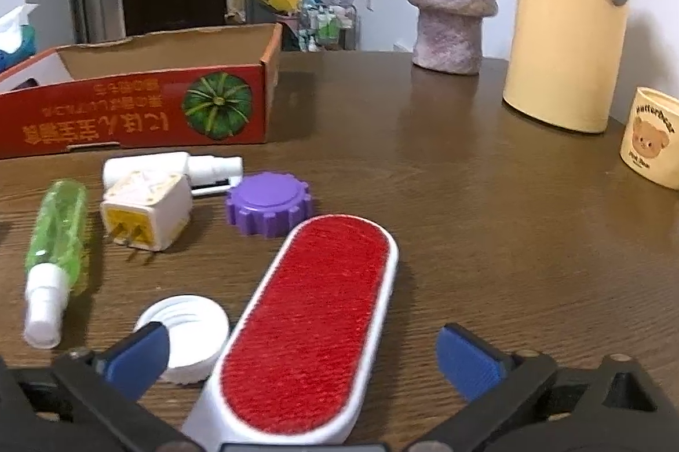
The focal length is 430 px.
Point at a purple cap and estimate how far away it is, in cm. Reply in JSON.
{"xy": [267, 201], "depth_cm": 25.7}
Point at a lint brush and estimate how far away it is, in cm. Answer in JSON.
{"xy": [313, 322], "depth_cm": 16.3}
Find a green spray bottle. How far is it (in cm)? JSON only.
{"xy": [55, 256], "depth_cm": 19.8}
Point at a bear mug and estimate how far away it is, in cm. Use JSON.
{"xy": [667, 140], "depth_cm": 29.8}
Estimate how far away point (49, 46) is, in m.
2.50
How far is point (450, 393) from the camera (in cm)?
16.6
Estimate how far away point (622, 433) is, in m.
0.05
